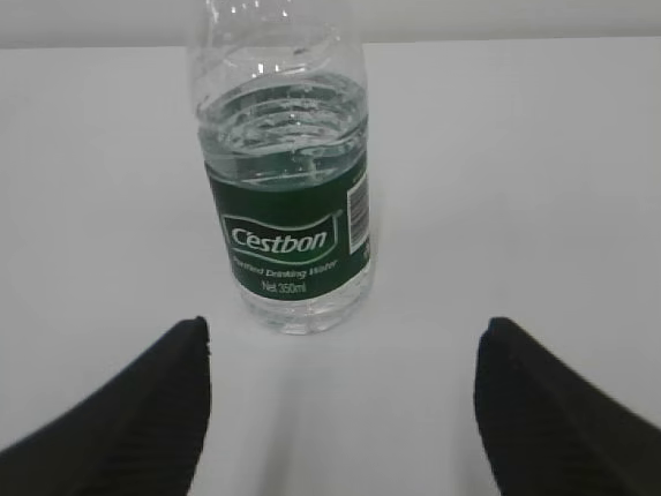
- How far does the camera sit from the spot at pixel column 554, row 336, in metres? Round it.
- about 0.23 m
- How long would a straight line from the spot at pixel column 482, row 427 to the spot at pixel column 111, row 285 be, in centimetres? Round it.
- about 21 cm
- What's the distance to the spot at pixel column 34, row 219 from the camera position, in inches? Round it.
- about 13 in
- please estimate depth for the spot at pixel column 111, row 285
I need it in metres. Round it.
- about 0.27 m
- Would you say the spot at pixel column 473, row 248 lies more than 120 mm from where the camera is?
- yes
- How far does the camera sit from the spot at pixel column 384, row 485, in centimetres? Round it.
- about 19 cm
